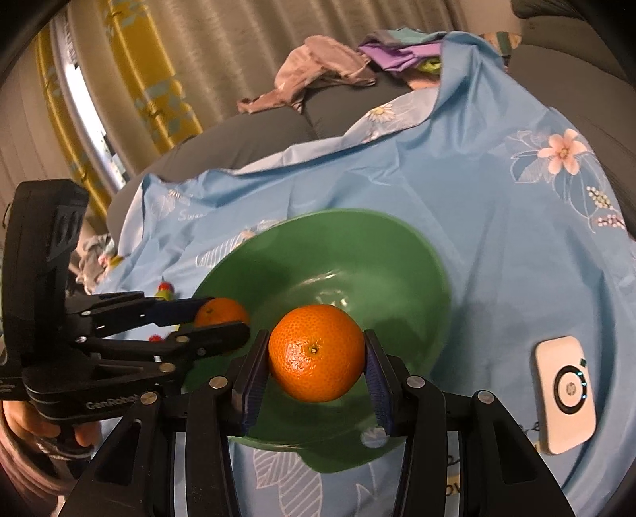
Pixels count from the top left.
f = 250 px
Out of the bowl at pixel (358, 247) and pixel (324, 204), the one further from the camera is pixel (324, 204).
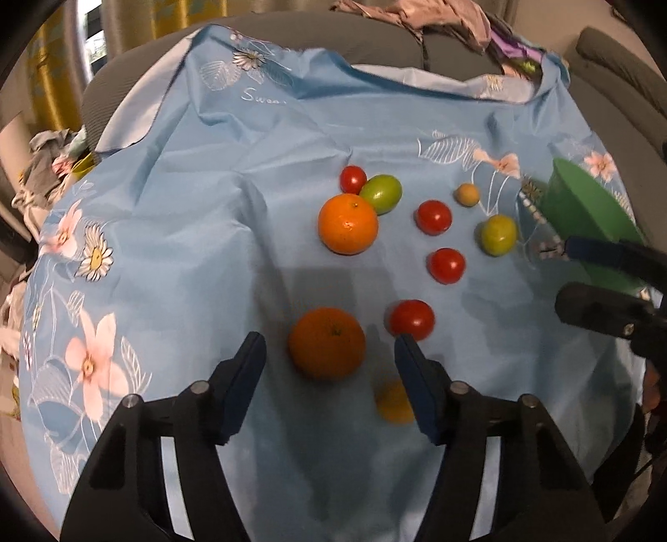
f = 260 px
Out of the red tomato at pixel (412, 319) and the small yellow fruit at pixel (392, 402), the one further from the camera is the red tomato.
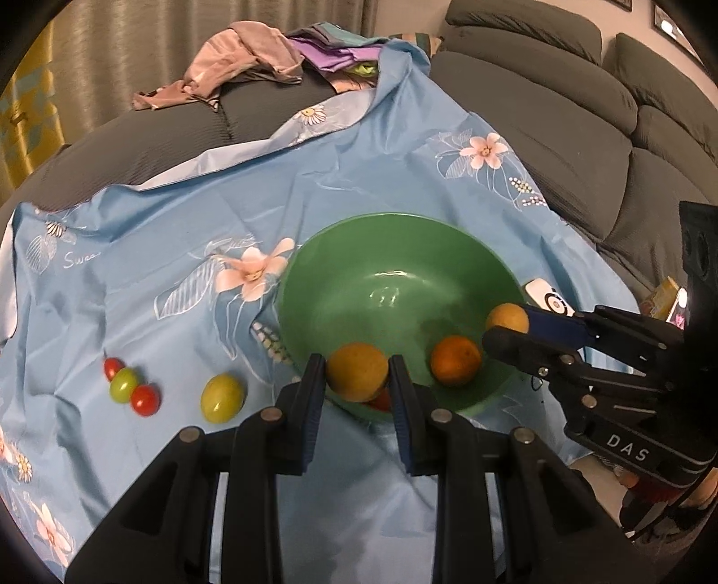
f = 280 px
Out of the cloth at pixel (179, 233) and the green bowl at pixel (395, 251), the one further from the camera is the cloth.
